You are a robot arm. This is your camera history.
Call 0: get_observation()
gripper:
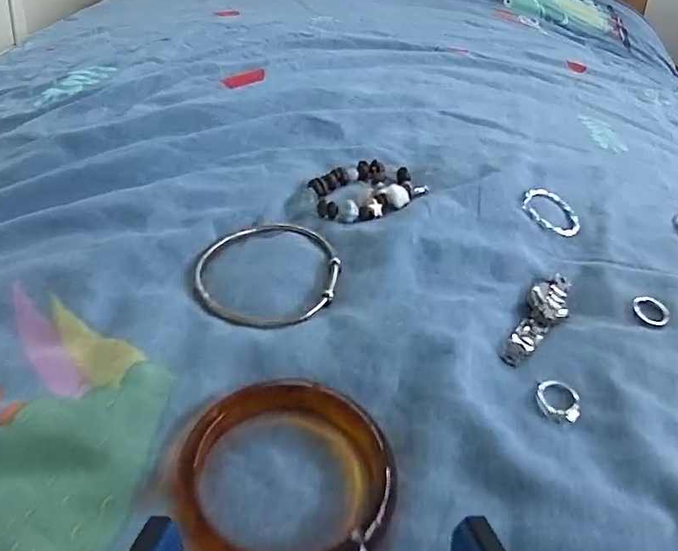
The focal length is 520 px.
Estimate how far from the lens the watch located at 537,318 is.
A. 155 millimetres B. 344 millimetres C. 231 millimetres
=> C.
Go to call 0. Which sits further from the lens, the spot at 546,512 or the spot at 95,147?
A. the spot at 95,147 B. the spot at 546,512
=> A.
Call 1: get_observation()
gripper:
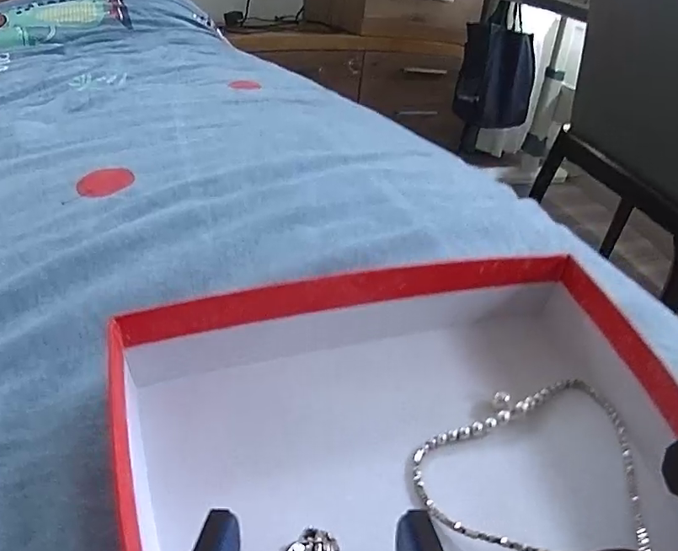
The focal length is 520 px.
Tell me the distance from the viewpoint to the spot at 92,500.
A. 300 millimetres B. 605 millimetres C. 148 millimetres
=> C.
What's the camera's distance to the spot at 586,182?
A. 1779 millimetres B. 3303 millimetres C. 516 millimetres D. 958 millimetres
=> A.
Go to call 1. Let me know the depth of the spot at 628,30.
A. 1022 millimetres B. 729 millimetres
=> B.
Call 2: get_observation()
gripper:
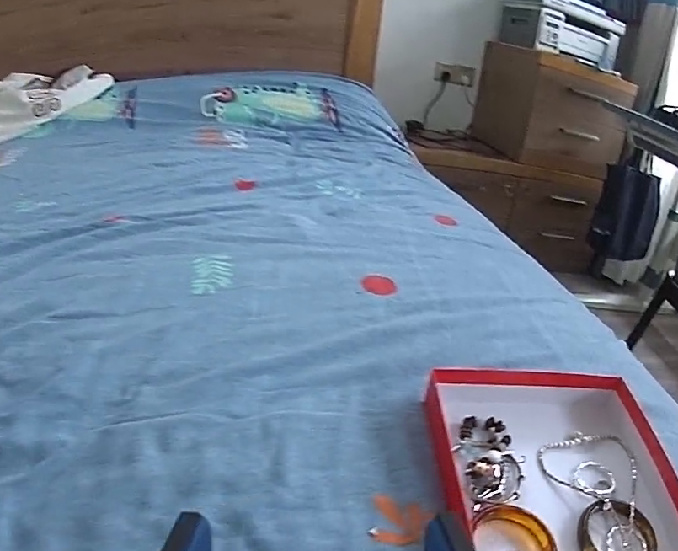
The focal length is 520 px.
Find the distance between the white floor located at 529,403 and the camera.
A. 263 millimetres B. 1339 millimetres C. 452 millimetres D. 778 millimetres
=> C.
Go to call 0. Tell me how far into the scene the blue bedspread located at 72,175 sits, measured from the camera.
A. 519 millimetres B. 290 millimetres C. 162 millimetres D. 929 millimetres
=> B.
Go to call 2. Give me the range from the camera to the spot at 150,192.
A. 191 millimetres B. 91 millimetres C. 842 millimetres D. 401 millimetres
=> C.
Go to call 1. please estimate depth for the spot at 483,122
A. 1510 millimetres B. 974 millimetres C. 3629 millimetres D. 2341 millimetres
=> A.
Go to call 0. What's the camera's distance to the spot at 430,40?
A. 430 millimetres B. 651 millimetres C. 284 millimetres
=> B.
